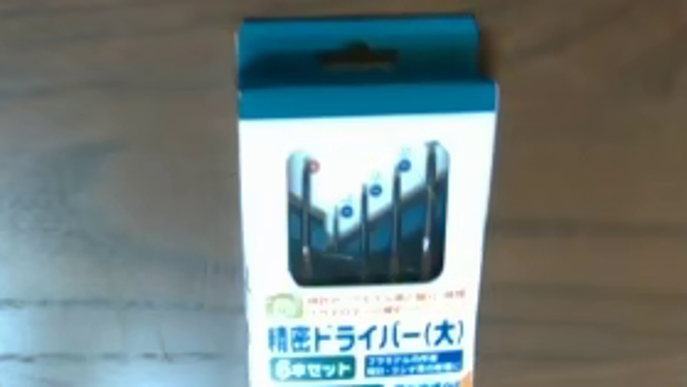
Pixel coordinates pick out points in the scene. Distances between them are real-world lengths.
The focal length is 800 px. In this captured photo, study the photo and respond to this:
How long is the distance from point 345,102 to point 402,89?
1.7 cm

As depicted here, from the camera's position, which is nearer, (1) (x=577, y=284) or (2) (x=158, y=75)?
(2) (x=158, y=75)

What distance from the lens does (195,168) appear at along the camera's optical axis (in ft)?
0.840

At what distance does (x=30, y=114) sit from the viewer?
24.4cm

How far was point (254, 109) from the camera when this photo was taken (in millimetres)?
232

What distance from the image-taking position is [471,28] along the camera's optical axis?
256 mm

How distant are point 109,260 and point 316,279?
0.070 meters

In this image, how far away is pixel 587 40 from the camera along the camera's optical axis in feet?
0.868

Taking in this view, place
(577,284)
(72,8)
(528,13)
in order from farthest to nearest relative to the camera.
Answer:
1. (577,284)
2. (528,13)
3. (72,8)

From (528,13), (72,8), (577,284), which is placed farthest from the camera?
(577,284)

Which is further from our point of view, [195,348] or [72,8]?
[195,348]

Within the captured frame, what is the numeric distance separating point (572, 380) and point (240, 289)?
5.08 inches

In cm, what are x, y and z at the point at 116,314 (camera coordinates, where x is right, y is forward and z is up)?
(-7.7, 26.5, -4.1)

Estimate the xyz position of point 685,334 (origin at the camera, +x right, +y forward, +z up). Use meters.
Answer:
(0.125, 0.300, -0.052)

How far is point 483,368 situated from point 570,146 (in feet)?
0.276

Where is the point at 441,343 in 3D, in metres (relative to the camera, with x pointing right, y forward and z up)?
(0.032, 0.260, -0.049)

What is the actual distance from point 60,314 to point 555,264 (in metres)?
0.171

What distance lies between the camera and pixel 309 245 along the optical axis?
0.804 feet

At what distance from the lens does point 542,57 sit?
26.4cm

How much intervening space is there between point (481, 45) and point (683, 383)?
153 millimetres

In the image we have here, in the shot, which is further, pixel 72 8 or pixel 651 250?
pixel 651 250

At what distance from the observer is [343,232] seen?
246 mm

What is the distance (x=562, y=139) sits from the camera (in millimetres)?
272
